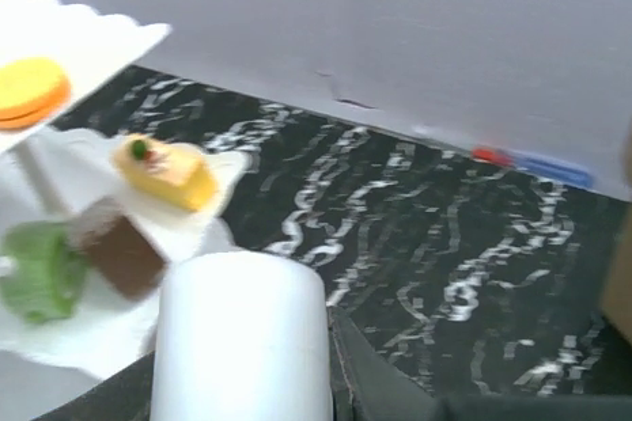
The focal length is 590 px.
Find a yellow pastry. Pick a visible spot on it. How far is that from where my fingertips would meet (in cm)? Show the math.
Where the fingertips would meet: at (268, 317), depth: about 14.9 cm
Yellow pastry: at (165, 170), depth: about 39.3 cm
Ahead = object depth - fingertip depth = 39.3 - 14.9 = 24.4 cm
Right of the fingertips: about -8.2 cm
Down from the fingertips: about -6.9 cm
Straight-line distance = sqrt(ahead^2 + right^2 + down^2) = sqrt(24.4^2 + (-8.2)^2 + (-6.9)^2) = 26.6 cm
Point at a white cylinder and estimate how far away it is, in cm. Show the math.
Location: (241, 391)
Opposite edges: (154, 380), (328, 380)
Apparent span = 328 - 154 = 174 px
Real span: about 2.8 cm
Distance from the camera = focal length * real span / apparent span = 590 * 2.8 / 174 = 9.5 cm
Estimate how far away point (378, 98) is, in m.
0.673
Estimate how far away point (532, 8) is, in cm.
52.1
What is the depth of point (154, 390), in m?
0.089
